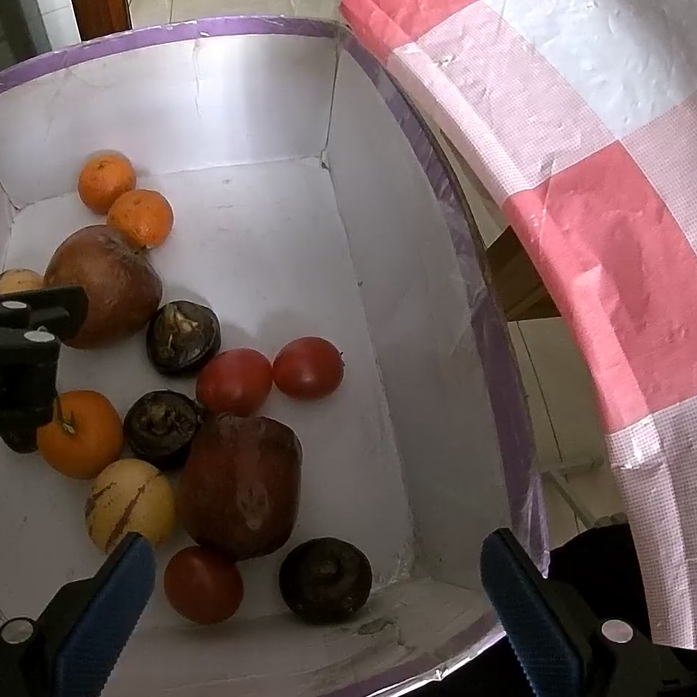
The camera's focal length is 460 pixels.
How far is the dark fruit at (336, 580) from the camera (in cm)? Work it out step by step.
True size ≈ 4.2 cm
Edge pixels: (278, 584), (372, 578)
Size in pixels = √((372 − 278)² + (584 − 578)²) = 94 px
Distance = focal length × true size ÷ size in pixels = 460 × 4.2 ÷ 94 = 20.6 cm
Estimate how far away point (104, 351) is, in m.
0.23
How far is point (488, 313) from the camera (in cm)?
13.6
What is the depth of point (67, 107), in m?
0.20
